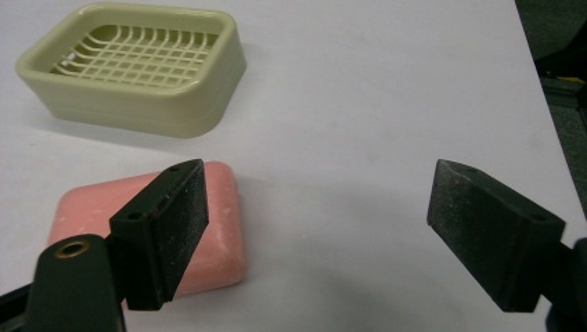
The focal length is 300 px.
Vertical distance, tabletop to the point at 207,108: 1.5 centimeters
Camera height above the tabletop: 14.0 centimeters
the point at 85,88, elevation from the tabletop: 3.0 centimeters
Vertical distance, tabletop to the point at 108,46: 1.5 centimeters
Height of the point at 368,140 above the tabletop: 0.0 centimeters
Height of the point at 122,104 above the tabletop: 2.2 centimeters
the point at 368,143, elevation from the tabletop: 0.0 centimeters
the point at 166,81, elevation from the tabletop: 1.5 centimeters
